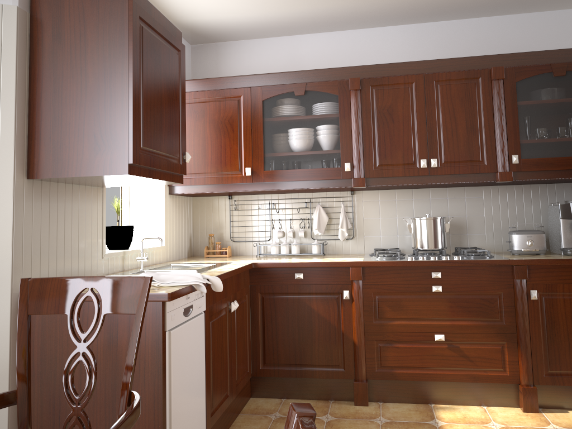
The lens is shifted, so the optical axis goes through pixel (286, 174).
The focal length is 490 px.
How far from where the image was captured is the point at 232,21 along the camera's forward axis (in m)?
3.42

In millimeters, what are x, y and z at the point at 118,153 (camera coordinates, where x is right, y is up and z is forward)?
(-649, 84, 1909)

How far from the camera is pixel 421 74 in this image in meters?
3.07

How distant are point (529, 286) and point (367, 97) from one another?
56.6 inches

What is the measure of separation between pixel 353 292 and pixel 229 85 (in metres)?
1.56

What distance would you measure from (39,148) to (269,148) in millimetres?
1508

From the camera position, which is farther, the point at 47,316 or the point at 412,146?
the point at 412,146

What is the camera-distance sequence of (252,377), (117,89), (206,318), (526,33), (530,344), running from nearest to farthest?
(117,89) → (206,318) → (530,344) → (252,377) → (526,33)

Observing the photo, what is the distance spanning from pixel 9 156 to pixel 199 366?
45.1 inches

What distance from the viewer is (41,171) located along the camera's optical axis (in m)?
1.96

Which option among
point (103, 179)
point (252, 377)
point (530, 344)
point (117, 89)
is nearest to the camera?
point (117, 89)

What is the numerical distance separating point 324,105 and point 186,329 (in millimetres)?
1705

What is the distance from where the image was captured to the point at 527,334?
269 cm

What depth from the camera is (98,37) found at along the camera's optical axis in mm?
1968

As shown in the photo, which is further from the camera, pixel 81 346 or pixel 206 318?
pixel 206 318

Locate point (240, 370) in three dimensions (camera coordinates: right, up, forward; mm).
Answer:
(-253, -1083, 2742)

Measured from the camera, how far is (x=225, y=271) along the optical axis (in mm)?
2495

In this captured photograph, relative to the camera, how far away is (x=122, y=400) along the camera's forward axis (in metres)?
1.12

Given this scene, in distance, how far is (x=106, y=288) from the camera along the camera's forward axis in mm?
1215

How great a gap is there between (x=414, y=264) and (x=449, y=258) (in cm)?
22

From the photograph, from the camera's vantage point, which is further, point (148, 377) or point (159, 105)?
point (159, 105)

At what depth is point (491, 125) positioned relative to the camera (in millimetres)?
2957

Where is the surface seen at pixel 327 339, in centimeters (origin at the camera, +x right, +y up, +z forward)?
(24, -97, 291)
